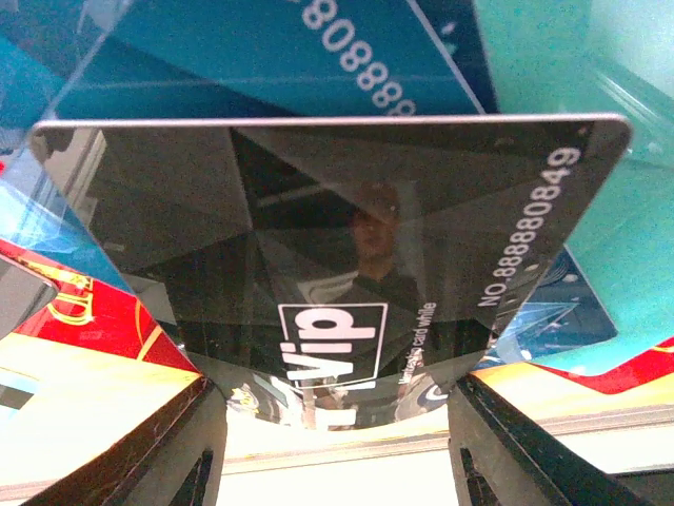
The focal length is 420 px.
Point (631, 67) is at a depth of four centimetres.
Point (636, 356) is at a depth of eight centimetres.
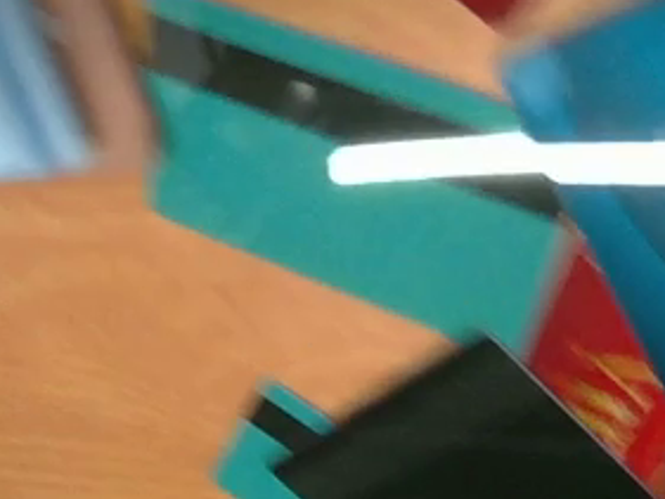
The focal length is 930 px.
Point (69, 339) is at a depth of twenty-five centimetres.
Point (469, 13) is at a depth of fifteen centimetres.
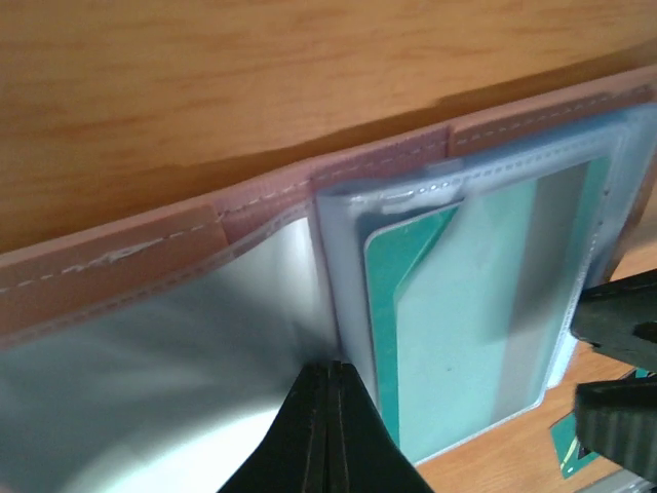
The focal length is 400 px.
Point (286, 173) is at a depth of seven centimetres.
Point (479, 320) is at a depth of nine centimetres.
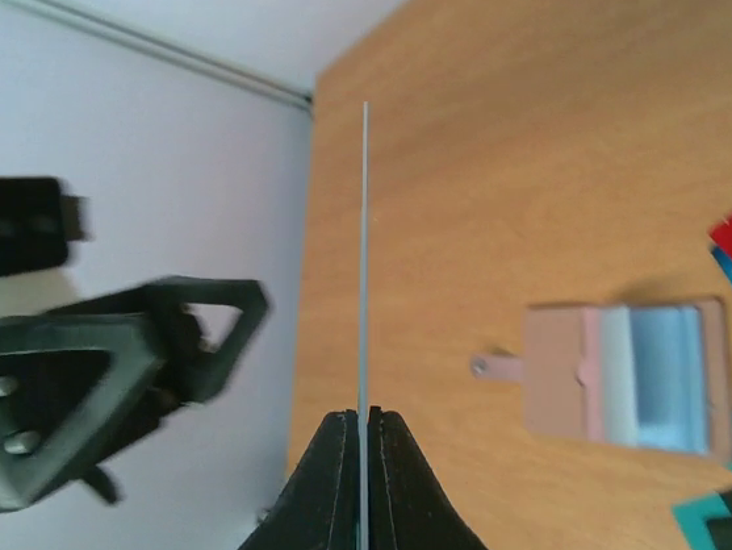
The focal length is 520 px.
Point (656, 532) is at a depth of thirty-six centimetres.
Point (644, 80) is at a depth of forty-one centimetres.
